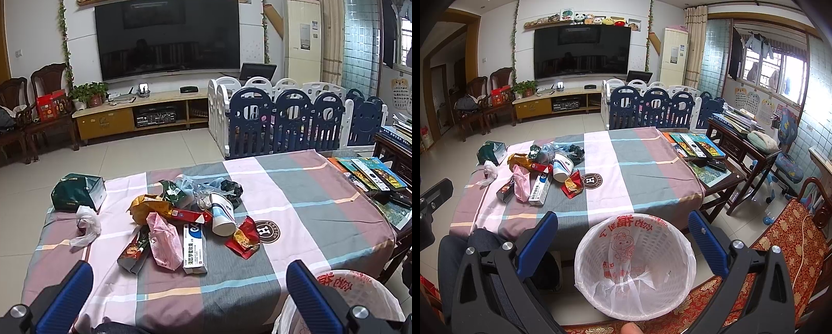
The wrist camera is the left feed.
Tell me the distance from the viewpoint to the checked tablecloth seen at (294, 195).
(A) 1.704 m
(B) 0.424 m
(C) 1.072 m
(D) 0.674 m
D
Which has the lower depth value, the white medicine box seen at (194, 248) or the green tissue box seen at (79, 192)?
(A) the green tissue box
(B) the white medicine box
B
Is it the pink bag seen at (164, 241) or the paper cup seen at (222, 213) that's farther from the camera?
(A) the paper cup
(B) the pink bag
A
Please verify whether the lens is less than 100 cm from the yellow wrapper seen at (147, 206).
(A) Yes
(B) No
A
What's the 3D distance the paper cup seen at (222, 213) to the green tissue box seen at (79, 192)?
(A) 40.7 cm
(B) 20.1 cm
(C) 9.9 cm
A
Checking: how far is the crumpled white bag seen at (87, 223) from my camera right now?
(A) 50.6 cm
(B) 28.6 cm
A
